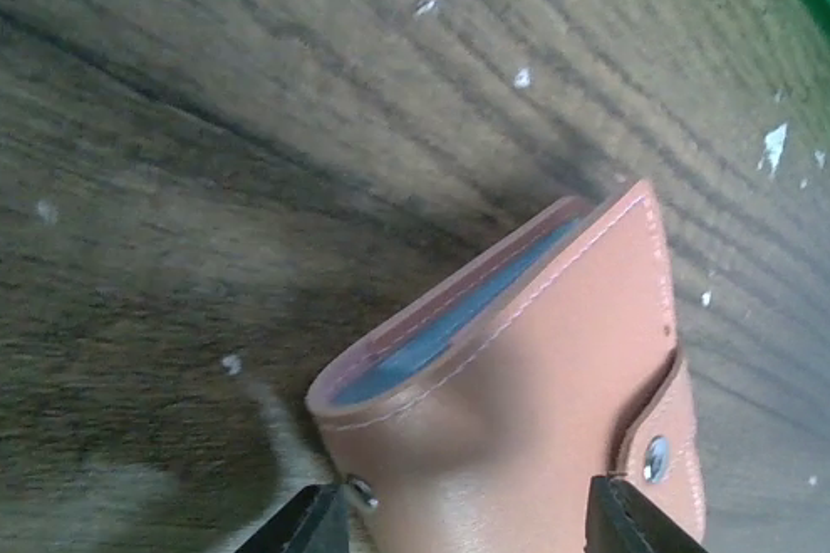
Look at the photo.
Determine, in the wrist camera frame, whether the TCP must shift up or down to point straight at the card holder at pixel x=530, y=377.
Up.
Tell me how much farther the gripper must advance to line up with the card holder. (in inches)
0.7 in.
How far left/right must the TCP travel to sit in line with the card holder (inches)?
0.4 in to the right.
